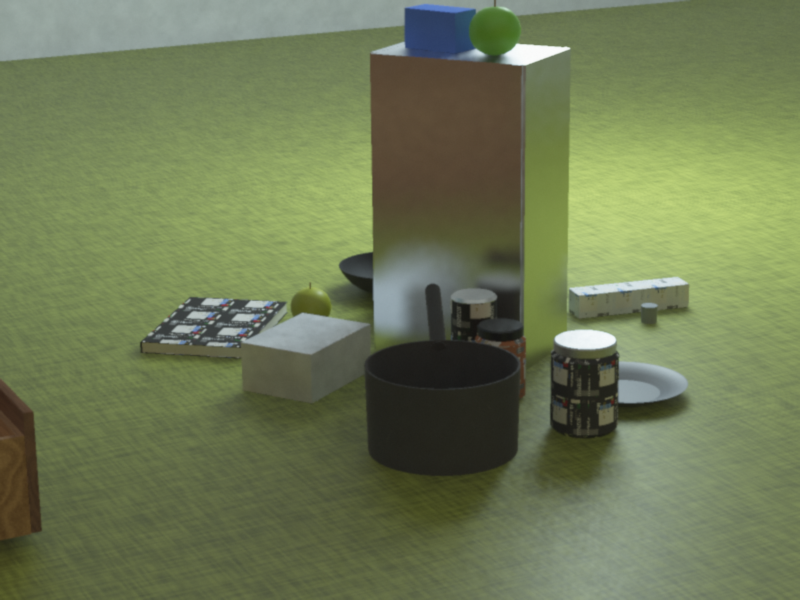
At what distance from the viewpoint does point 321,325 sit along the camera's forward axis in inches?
108.39

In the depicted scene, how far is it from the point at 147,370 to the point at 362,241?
779 mm

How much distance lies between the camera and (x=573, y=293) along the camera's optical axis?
3.022 meters

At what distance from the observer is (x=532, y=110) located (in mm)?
2678

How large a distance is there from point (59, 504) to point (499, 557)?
54.9cm

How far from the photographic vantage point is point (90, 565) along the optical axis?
214.3 cm

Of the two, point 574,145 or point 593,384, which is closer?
point 593,384

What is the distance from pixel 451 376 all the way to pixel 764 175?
1.599 m

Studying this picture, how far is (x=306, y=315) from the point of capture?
280.1 centimetres

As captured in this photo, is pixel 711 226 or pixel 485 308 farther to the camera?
pixel 711 226

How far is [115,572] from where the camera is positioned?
6.969 feet

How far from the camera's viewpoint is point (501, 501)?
2306mm

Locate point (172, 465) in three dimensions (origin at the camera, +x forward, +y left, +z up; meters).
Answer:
(2.431, 0.289, -0.210)

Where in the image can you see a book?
(212,327)

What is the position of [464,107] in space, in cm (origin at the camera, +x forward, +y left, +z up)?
(269.7, -9.1, 27.1)

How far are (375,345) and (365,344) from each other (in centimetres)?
12.3

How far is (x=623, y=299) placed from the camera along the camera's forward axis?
3.026 meters

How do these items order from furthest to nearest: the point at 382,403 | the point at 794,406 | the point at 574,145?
the point at 574,145
the point at 794,406
the point at 382,403
